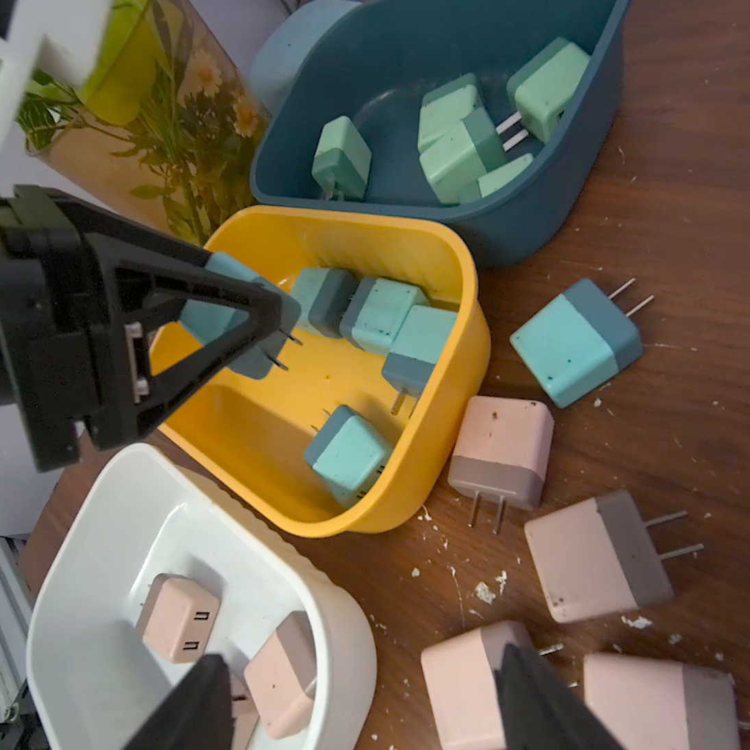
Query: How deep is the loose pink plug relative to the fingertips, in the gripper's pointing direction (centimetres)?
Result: 6.8 cm
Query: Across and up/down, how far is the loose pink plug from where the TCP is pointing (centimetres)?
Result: 4.6 cm right / 10.0 cm down
